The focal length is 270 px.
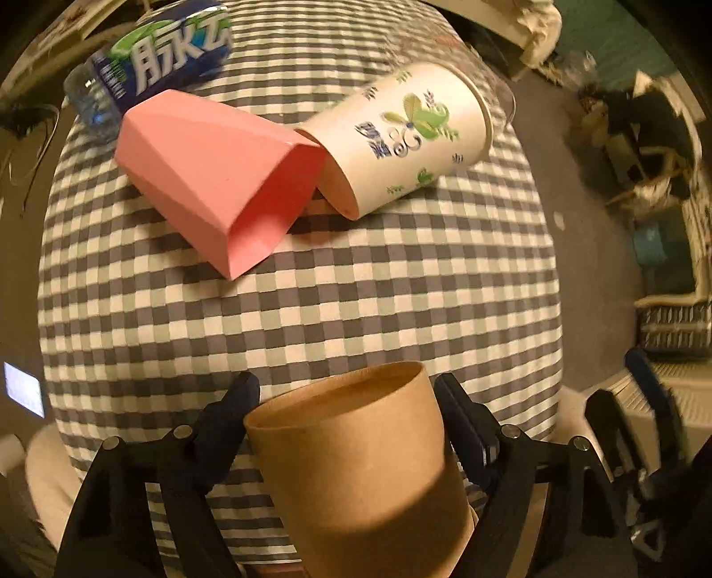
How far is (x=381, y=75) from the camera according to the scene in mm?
154

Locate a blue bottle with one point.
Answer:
(164, 58)

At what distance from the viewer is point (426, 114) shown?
9.0 centimetres

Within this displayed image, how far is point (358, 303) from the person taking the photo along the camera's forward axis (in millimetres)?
141

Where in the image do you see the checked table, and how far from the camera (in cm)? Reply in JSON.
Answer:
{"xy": [356, 311], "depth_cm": 14.1}

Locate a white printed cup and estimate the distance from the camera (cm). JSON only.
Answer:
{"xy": [400, 138], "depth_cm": 9.3}

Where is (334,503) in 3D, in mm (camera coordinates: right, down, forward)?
(-3, 58, 65)

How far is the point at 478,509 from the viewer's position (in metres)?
0.151

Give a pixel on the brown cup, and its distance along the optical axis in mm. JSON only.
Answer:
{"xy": [365, 471], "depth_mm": 66}

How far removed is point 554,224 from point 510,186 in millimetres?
69

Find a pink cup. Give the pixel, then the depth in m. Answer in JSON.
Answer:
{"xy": [222, 182], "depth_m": 0.073}

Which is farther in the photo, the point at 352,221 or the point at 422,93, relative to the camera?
the point at 352,221

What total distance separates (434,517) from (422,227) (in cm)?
14.4

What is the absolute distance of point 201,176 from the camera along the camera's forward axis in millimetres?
73

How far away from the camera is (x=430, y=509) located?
6.6 cm

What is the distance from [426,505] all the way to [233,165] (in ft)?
0.407

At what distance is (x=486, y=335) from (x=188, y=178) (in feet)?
0.576

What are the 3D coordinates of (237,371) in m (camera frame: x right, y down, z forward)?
(-0.054, 0.034, 0.127)

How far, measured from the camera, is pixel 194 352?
123 millimetres

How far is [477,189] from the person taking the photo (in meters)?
0.163

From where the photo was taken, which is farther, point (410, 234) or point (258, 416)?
point (410, 234)
